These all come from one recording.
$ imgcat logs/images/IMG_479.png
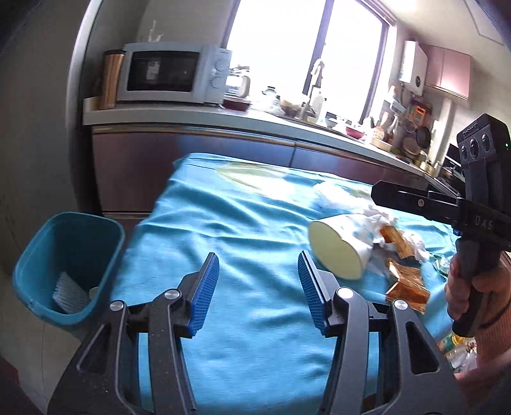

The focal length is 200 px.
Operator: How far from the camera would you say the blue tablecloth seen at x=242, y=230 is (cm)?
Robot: 23.8 centimetres.
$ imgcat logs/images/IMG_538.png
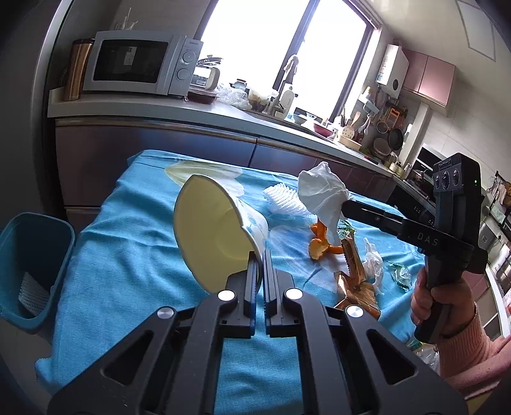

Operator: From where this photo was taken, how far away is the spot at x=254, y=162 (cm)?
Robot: 73.4 centimetres.
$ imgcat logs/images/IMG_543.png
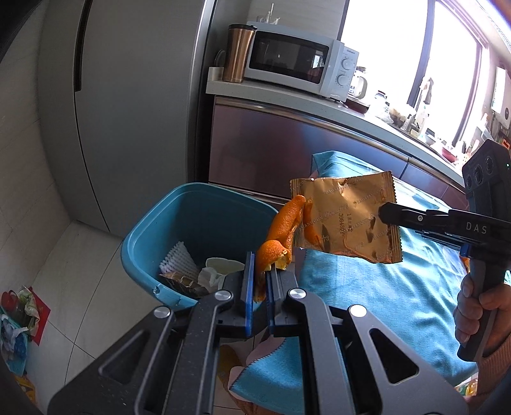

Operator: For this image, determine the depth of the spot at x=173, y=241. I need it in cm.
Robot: 32.3 centimetres.
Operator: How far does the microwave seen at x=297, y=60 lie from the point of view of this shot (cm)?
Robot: 56.2 centimetres.
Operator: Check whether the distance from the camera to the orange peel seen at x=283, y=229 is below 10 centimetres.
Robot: Nope.
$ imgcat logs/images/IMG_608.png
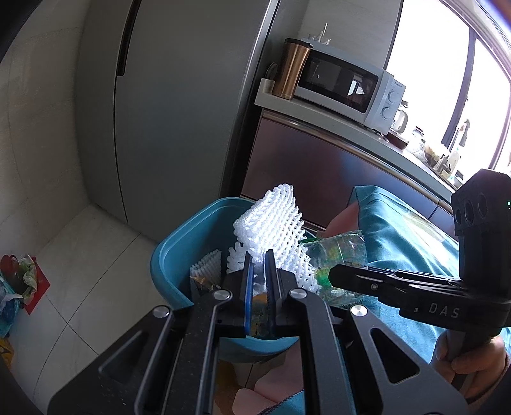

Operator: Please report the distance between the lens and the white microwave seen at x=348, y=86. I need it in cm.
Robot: 55.9 centimetres.
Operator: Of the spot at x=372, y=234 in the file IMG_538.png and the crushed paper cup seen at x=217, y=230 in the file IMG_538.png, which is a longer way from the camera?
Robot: The spot at x=372, y=234 in the file IMG_538.png.
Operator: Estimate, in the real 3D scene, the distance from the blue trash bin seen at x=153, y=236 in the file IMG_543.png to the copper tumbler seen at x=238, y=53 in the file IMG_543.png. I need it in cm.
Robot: 54.8 centimetres.
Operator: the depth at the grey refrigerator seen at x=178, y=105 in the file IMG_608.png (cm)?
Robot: 48.3 centimetres.
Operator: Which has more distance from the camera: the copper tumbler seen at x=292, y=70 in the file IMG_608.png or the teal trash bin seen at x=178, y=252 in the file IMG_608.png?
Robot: The copper tumbler.
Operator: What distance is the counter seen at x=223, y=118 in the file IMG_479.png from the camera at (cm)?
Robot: 55.5 centimetres.
